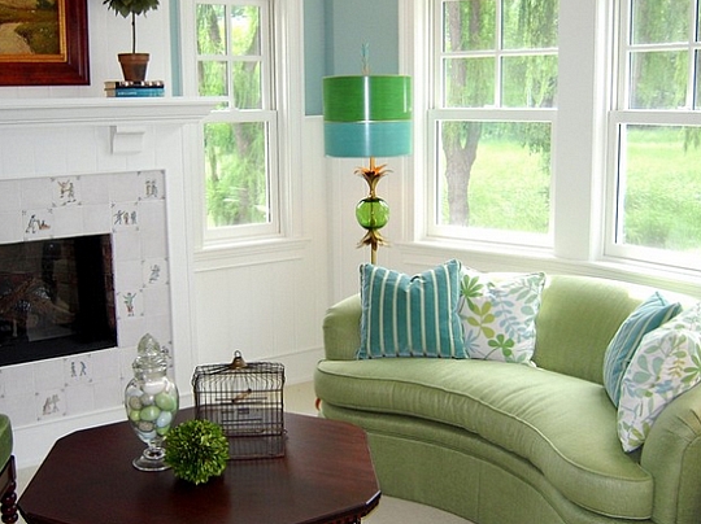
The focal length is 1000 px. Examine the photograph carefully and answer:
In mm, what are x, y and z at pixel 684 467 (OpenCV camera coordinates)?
(978, 602, 2948)

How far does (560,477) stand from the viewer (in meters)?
3.22

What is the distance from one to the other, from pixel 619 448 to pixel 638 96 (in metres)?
1.96

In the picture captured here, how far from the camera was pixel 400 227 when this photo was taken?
18.0 ft

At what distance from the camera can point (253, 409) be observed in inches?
130

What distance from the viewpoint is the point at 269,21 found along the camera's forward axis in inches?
214

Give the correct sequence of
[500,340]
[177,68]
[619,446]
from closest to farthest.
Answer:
[619,446], [500,340], [177,68]

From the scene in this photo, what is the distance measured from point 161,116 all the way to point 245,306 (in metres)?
1.30

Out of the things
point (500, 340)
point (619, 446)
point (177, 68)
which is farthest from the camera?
point (177, 68)

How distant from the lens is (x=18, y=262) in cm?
453

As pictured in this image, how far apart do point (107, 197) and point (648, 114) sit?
2479 millimetres

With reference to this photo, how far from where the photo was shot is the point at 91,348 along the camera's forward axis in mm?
4697

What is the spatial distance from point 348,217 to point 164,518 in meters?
3.08

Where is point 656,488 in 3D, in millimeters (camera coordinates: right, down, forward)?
(916, 679, 3015)

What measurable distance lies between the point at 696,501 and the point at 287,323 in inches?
119

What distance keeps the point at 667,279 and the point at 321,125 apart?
2.14m

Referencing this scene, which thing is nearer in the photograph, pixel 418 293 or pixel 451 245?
pixel 418 293

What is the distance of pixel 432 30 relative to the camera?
532 centimetres

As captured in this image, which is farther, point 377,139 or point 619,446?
point 377,139

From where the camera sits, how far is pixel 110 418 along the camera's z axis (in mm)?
4773

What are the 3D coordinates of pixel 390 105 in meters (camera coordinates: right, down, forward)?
(0.17, -0.69, 4.45)

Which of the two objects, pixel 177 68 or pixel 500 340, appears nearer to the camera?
pixel 500 340

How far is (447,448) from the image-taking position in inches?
153
